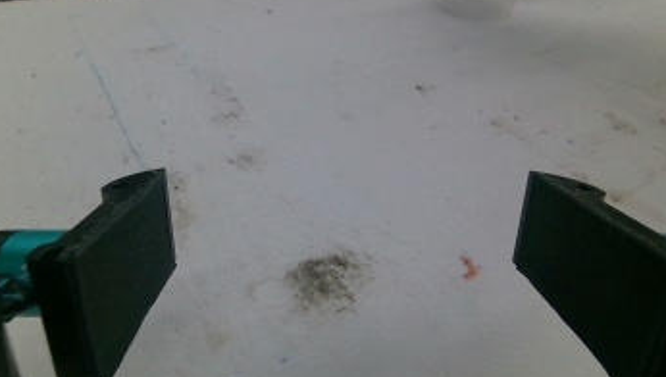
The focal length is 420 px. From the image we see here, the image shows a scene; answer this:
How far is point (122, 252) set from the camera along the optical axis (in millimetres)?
74

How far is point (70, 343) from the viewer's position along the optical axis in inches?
2.49

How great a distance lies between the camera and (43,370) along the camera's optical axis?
0.312ft

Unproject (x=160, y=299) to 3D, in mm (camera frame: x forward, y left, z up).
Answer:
(132, 56, -36)

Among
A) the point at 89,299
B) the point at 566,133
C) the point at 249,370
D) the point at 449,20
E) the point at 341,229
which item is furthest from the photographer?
the point at 449,20

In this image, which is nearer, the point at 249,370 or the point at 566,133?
the point at 249,370

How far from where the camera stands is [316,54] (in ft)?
0.927

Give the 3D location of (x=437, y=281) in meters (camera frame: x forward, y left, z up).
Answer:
(0.151, -0.037, -0.033)

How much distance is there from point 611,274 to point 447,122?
6.51 inches

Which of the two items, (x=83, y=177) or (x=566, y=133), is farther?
(x=566, y=133)

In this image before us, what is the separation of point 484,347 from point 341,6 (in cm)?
31.0

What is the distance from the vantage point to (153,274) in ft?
0.290

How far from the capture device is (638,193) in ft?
0.669

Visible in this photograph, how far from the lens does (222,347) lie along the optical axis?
0.123 m

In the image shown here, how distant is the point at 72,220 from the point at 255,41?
0.187 metres

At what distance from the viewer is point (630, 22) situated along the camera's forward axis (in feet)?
1.320

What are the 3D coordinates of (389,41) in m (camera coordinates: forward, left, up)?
(0.313, -0.042, 0.110)

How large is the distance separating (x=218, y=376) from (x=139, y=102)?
0.159 meters

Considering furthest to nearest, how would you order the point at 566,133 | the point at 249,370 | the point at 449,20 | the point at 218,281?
the point at 449,20 > the point at 566,133 > the point at 218,281 > the point at 249,370

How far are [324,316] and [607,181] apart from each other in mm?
159

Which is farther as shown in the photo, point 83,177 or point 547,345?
point 83,177

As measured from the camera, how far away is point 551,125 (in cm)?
24.3

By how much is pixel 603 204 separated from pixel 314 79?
0.195 meters
